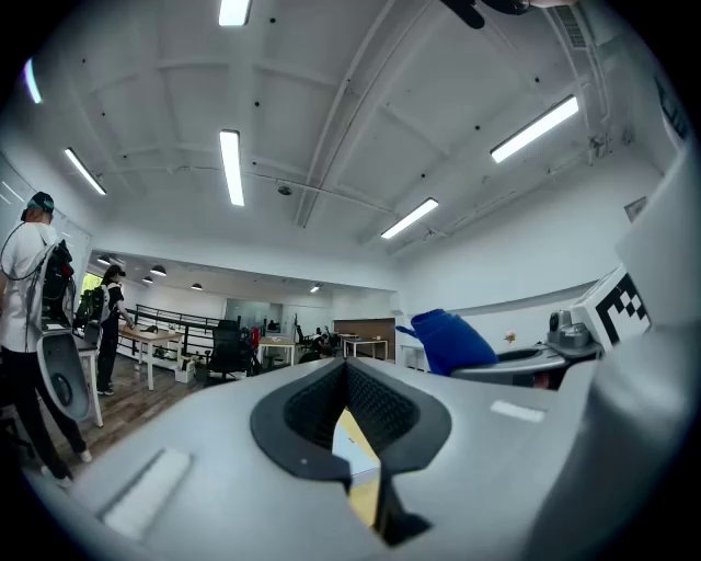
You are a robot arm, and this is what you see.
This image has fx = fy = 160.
Q1. Estimate the distance between the camera and point x=332, y=274.
A1. 3.78 meters

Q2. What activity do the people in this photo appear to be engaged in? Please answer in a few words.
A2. Standing near tables while wearing backpack-like gear

Q3. How far away does point x=446, y=276 sit from the point where this was shot?
A3. 3.41 meters

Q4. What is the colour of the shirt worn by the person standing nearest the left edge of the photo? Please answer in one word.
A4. White

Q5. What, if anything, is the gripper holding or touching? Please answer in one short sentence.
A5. The gripper does not appear to be holding anything.

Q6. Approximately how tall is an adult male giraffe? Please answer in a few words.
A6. About five to six metres

